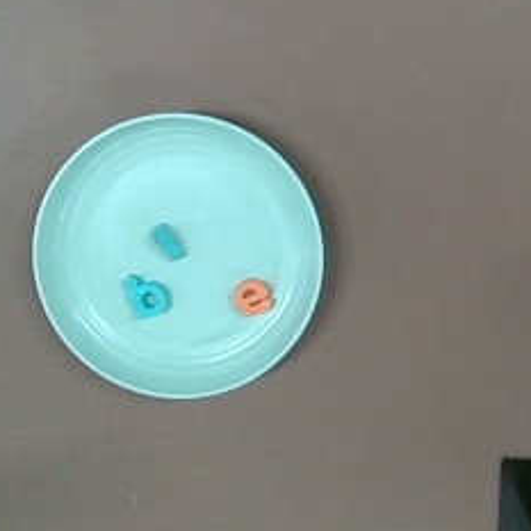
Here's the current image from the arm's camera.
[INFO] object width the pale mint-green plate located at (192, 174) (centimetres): 19.9
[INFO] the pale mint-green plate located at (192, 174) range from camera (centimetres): 61.1
